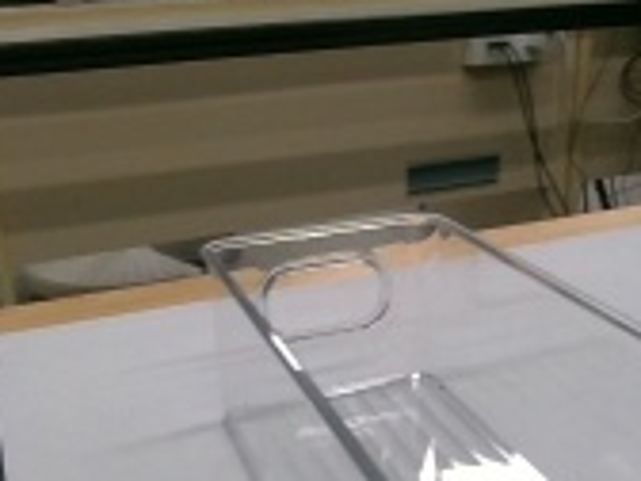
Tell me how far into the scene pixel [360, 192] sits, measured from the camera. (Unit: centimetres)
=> 167.9 centimetres
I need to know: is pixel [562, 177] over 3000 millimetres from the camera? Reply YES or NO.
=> NO
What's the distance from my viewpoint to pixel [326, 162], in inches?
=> 64.0 inches
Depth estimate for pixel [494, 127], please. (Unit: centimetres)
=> 172.7 centimetres
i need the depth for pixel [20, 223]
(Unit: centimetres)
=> 144.3 centimetres
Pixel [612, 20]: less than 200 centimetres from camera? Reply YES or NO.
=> YES
